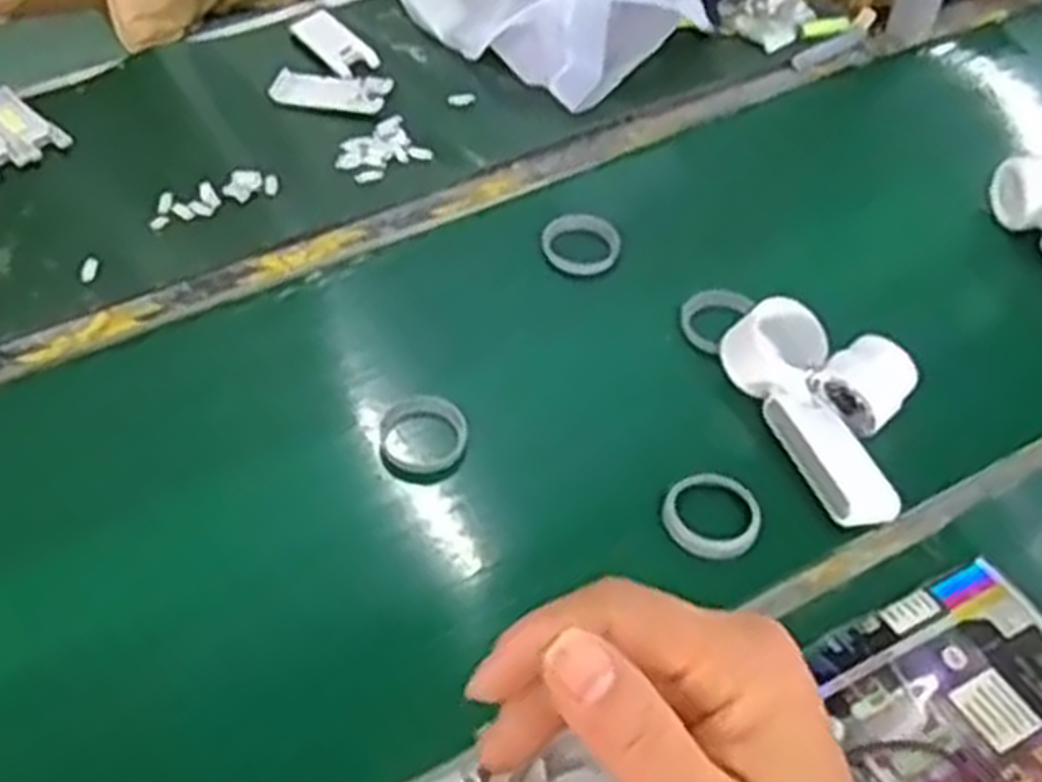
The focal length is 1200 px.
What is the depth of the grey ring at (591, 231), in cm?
96.1
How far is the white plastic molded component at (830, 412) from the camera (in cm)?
80.5
